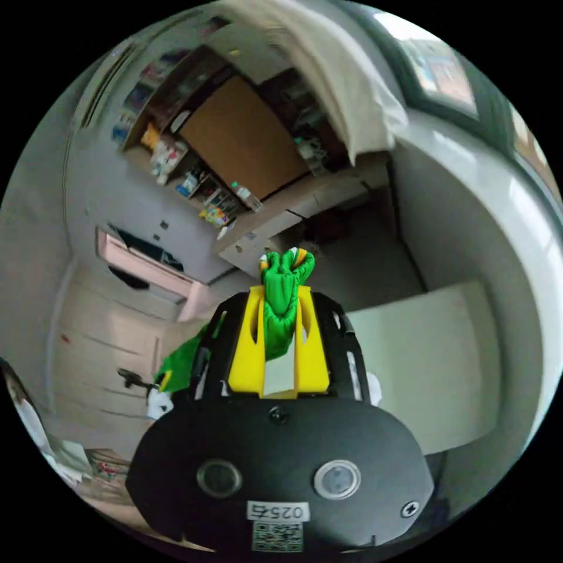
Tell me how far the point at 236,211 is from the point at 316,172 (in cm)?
72.7

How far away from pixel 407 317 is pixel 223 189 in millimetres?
1381

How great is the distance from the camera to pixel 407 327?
1.149 feet

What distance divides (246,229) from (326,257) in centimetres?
80.8

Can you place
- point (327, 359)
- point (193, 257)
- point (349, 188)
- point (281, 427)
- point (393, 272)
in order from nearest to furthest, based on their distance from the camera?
point (281, 427), point (327, 359), point (349, 188), point (393, 272), point (193, 257)

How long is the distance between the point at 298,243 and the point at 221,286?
1429 mm

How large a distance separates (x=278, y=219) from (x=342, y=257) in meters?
0.73

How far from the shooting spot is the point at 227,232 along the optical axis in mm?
1183

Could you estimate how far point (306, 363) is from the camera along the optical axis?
6.7cm

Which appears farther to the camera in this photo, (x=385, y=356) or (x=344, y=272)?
(x=344, y=272)

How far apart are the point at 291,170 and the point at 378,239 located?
926 millimetres

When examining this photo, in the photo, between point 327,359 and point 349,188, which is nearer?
point 327,359

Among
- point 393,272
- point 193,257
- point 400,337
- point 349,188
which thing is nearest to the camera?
point 400,337

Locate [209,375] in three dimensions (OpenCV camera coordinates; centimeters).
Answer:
(-3.1, 3.7, 6.0)

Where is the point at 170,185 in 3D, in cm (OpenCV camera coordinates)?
(-87.3, -78.5, 95.8)

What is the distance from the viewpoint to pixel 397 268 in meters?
1.08

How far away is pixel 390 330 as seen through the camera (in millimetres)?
377

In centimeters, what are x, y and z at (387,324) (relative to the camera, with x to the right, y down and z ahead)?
(28.2, 9.9, 38.8)

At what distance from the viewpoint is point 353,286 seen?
1.25m

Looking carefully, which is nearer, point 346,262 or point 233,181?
point 233,181

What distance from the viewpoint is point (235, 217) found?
1.18 m

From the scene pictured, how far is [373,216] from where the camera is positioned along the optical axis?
4.441ft

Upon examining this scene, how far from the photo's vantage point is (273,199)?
0.97 meters
